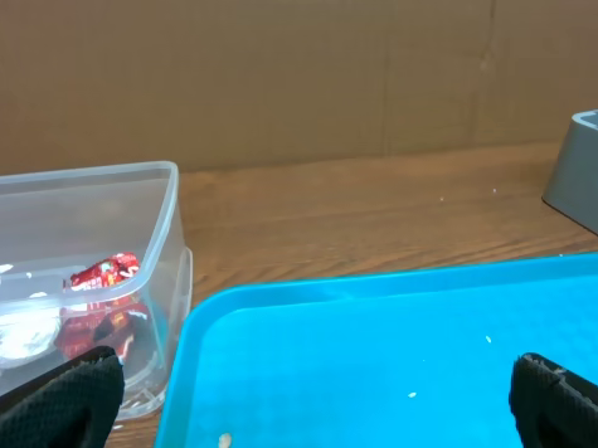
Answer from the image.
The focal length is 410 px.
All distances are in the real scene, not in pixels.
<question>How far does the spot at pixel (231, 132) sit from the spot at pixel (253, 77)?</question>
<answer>85 mm</answer>
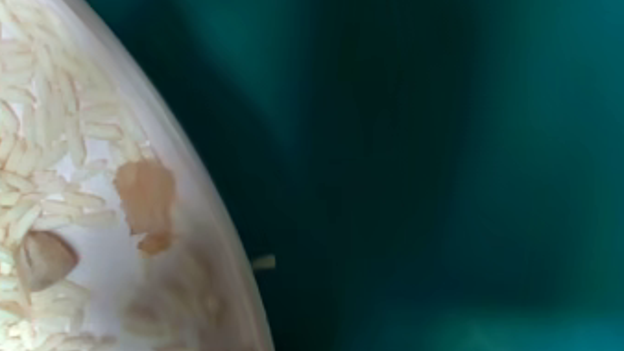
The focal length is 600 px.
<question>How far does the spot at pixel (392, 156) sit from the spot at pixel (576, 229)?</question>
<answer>28 mm</answer>
